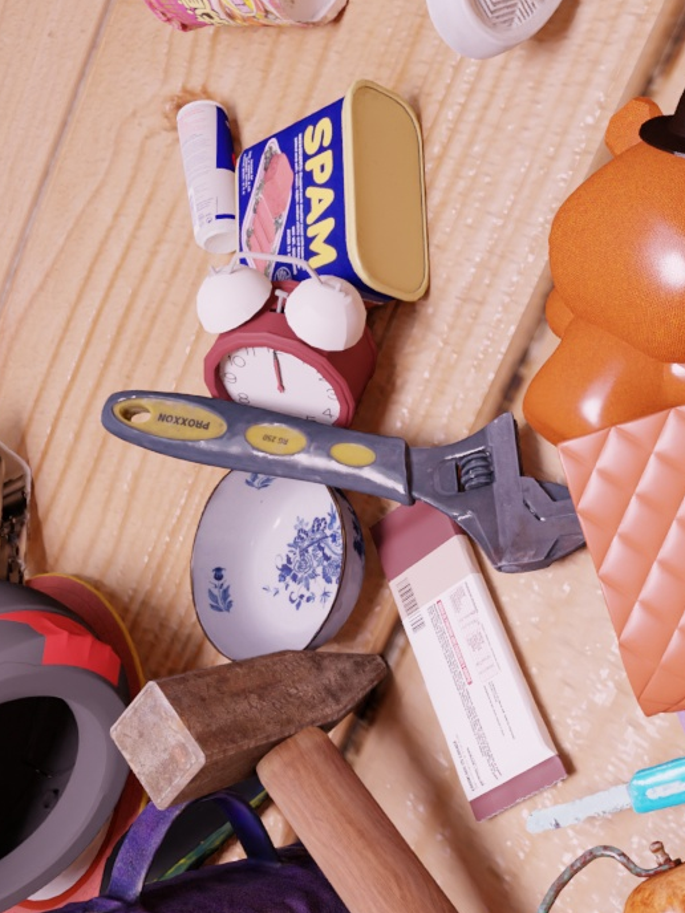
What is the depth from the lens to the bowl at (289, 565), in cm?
64.4
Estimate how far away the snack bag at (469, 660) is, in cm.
58.0
